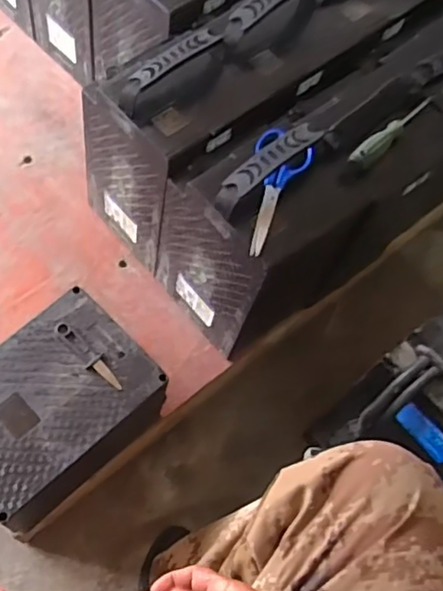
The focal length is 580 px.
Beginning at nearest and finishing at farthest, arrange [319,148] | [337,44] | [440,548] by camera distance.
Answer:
[440,548]
[319,148]
[337,44]

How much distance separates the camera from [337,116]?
763 mm

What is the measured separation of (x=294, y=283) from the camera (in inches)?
36.33

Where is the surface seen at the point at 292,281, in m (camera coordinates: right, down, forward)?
(0.096, -0.011, 0.920)

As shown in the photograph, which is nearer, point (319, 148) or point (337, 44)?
point (319, 148)

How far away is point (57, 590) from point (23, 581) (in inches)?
2.08

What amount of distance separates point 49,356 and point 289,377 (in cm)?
44.9

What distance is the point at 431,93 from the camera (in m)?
0.826

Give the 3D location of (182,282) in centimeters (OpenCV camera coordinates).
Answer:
(-6.3, -1.2, 85.5)

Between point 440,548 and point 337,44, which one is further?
point 337,44

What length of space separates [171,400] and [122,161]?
1.119ft

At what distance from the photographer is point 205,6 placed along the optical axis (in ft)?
2.881

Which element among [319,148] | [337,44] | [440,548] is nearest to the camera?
[440,548]

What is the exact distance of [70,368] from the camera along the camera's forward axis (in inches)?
26.94

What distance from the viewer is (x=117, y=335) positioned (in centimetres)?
71.7

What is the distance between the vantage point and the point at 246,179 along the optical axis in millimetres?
677

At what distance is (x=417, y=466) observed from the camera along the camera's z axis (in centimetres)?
55.3

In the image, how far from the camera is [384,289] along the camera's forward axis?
112.7 centimetres

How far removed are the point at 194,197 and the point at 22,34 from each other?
25.69 inches

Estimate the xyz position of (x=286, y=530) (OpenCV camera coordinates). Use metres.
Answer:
(0.059, 0.225, 0.540)

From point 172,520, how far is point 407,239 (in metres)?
0.644

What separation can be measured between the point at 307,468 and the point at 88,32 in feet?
2.560

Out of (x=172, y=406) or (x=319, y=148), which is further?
(x=172, y=406)
